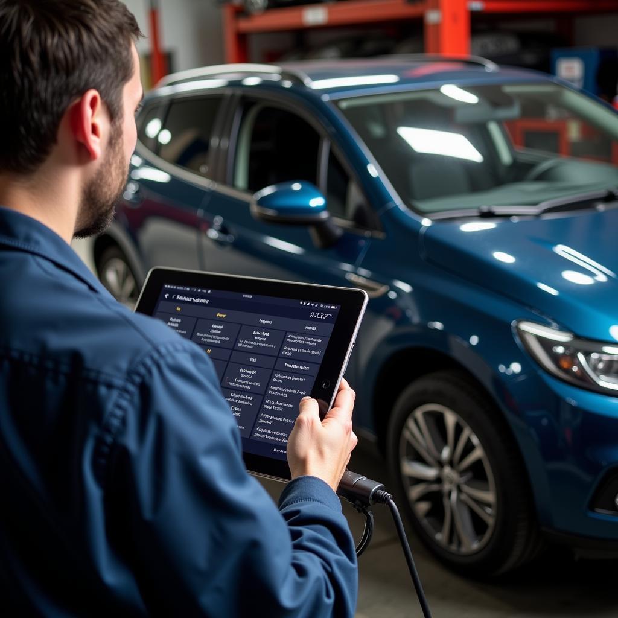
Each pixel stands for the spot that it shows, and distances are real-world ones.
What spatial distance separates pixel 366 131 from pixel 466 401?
1044 millimetres

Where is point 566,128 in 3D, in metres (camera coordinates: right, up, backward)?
(1.02, 0.72, -3.79)

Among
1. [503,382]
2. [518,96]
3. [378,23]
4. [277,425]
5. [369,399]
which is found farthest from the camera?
[378,23]

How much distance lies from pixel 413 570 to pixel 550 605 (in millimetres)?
1376

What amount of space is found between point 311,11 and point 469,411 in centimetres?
465

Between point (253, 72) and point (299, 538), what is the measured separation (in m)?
2.92

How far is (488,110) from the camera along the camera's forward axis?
339cm

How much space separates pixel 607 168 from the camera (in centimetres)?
335

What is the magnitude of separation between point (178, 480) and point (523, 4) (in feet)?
18.6

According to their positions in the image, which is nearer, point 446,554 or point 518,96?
point 446,554

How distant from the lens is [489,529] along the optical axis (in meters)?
2.57

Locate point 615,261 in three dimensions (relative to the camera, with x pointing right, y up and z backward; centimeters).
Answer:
(81, 13, -252)

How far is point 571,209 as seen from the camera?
2.96 meters

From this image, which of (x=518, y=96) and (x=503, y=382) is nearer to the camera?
(x=503, y=382)

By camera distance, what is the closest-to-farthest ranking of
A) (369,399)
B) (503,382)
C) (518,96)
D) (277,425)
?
1. (277,425)
2. (503,382)
3. (369,399)
4. (518,96)

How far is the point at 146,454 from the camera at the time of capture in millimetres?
870

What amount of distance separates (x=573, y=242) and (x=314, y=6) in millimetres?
4462

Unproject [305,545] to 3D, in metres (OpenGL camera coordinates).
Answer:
(0.00, -0.26, -1.06)

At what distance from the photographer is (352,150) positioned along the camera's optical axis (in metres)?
3.04

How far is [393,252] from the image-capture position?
2.80 meters

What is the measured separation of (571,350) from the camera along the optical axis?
231 cm

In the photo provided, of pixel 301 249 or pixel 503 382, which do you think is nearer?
pixel 503 382

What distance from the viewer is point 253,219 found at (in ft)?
11.0
